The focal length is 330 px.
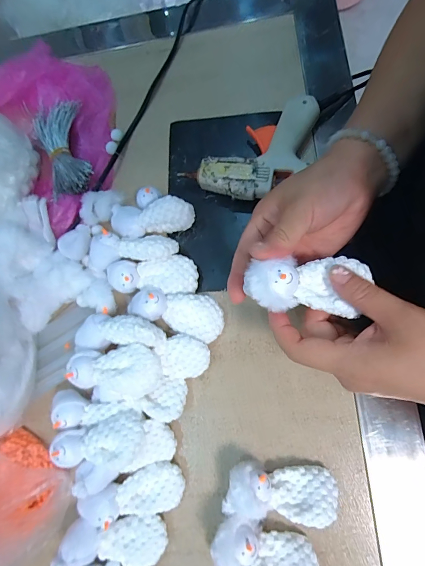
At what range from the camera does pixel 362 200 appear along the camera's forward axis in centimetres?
24.1

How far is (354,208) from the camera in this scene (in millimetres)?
243

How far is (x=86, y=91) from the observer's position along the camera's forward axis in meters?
0.386

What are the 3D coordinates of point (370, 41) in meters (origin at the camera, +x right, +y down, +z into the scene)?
(0.542, -0.825, 1.146)

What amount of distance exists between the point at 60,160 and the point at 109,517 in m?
0.348

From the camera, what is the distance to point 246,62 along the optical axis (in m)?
0.389

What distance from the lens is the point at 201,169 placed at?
328 millimetres

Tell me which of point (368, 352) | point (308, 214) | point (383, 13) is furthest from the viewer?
point (383, 13)

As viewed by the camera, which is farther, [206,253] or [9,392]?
[206,253]

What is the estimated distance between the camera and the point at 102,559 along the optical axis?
0.264 m

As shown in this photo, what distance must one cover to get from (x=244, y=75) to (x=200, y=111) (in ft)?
0.225

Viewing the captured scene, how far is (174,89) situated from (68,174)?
0.503 ft

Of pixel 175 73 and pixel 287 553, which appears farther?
pixel 175 73

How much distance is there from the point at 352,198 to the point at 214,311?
0.147 m

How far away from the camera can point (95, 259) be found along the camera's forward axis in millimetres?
323

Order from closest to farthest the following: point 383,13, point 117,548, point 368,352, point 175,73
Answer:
1. point 368,352
2. point 117,548
3. point 175,73
4. point 383,13

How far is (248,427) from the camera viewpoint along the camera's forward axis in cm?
28.7

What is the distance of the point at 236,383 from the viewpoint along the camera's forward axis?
298 millimetres

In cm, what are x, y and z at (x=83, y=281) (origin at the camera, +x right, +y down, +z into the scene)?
(-12.5, 0.0, 32.0)

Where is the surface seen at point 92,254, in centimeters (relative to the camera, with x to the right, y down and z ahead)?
(-11.6, -2.7, 32.2)

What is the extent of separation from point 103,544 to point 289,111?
429 mm

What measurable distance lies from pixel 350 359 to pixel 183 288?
0.166 metres

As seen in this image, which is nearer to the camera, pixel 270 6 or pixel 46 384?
pixel 46 384
